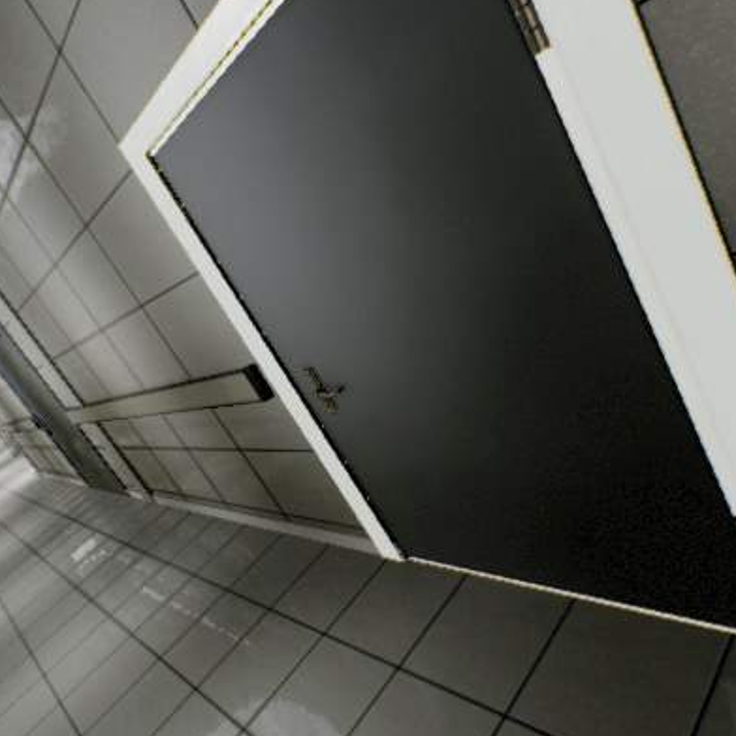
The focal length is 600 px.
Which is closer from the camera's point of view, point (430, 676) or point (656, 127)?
point (656, 127)

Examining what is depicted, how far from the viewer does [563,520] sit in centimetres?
196

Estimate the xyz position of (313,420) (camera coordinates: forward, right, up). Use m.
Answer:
(2.62, -0.25, -0.23)

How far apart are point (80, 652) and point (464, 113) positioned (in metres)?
3.90

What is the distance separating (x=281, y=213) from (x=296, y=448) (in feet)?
4.41

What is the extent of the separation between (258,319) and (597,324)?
1393 mm

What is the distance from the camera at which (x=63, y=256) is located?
11.5 ft

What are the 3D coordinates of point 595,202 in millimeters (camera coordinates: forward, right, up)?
(1317, 473, 347)

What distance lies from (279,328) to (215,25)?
3.52 ft

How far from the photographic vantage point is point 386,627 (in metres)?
2.50

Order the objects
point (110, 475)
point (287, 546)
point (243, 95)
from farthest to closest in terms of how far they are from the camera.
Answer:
point (110, 475)
point (287, 546)
point (243, 95)

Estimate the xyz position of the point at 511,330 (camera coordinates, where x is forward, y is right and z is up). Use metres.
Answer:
(1.65, 0.38, 0.10)

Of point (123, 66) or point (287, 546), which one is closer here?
point (123, 66)

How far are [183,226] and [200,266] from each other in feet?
0.58

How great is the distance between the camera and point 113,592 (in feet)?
13.9

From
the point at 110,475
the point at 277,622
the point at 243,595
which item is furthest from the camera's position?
the point at 110,475

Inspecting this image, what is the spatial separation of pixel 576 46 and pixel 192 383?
2.53m

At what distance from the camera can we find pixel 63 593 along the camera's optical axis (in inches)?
186

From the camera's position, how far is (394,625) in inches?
98.2

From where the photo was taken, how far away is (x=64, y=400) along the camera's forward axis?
5.69 meters

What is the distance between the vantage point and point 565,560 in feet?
6.80

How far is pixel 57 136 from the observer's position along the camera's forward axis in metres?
2.69

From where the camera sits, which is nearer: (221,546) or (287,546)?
(287,546)
